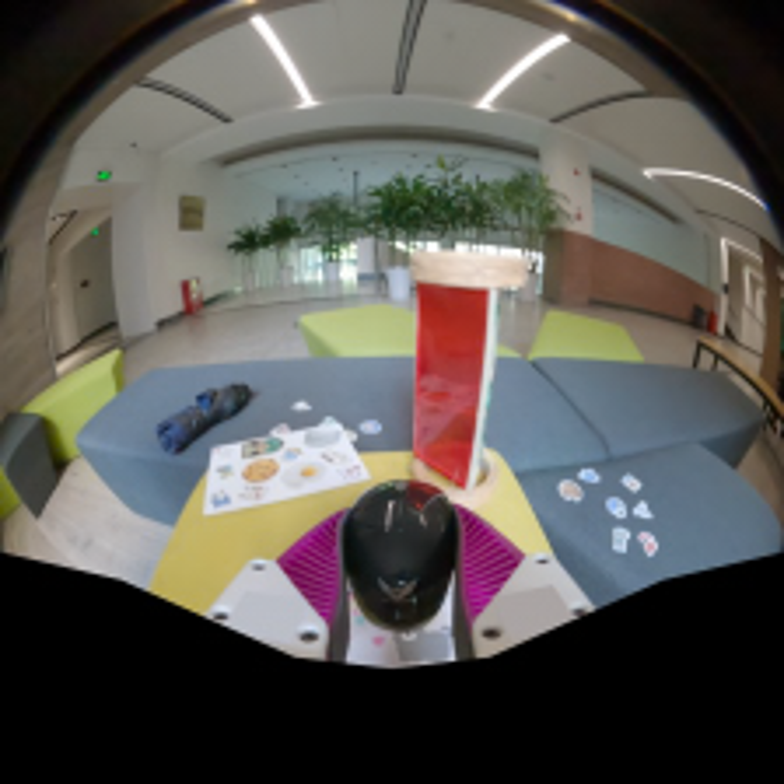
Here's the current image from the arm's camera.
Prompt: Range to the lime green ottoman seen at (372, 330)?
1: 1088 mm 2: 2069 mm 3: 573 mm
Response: 1: 1088 mm

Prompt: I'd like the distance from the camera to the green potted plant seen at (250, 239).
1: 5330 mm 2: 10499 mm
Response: 1: 5330 mm

